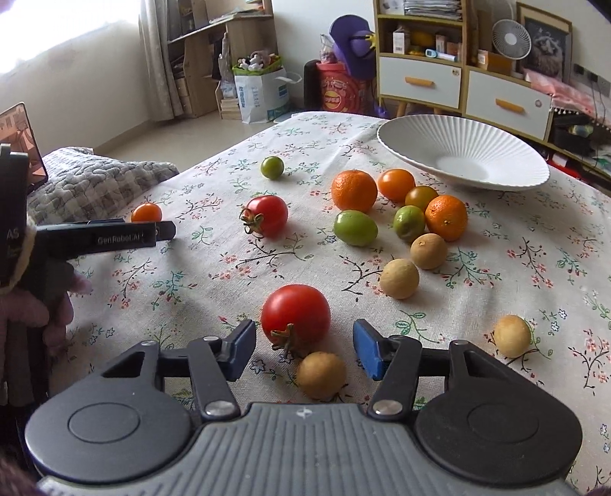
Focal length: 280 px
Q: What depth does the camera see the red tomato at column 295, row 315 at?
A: about 14.6 cm
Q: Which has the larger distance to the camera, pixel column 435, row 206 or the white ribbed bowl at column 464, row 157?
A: the white ribbed bowl at column 464, row 157
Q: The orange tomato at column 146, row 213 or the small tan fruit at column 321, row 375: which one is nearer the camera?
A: the small tan fruit
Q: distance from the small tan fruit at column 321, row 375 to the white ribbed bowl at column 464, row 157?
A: about 33.2 cm
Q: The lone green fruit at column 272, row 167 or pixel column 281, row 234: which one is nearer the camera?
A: pixel column 281, row 234
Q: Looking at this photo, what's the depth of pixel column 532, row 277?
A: about 17.6 cm
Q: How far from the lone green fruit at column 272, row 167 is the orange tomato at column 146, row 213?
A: about 15.0 cm
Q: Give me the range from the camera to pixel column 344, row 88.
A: about 121.4 cm
